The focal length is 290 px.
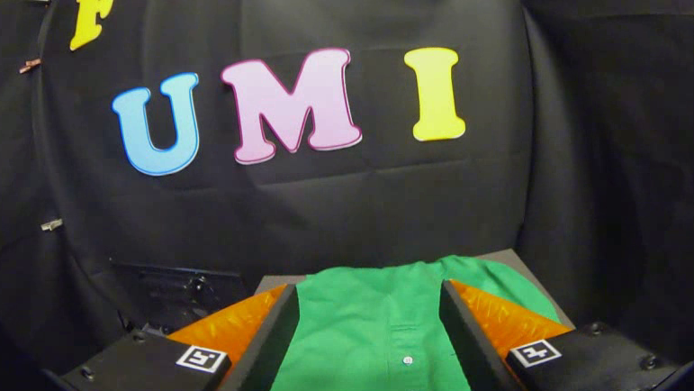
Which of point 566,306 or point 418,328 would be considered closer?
point 418,328

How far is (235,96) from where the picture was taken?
73.8 centimetres

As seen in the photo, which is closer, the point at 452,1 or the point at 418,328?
the point at 418,328

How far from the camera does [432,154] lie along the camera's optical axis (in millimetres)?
815

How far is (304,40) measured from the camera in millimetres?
704

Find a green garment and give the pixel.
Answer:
(375,359)

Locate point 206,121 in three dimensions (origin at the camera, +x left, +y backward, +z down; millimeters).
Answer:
(406, -751, -230)

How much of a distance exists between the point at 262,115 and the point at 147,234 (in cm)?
60.9

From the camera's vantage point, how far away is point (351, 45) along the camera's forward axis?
2.350ft

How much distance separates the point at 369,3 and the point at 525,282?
857 mm

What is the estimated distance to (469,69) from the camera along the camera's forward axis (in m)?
0.729

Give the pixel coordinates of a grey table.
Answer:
[519, 266]

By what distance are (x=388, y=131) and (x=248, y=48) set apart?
488mm

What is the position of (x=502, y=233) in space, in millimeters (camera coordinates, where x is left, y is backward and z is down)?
(-518, -891, 161)

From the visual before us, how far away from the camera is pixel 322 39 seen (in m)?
0.707

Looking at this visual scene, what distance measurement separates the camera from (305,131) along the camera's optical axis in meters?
0.786

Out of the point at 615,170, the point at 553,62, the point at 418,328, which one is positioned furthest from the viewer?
the point at 553,62

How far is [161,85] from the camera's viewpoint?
69.9 cm

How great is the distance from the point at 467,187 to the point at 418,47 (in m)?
0.503
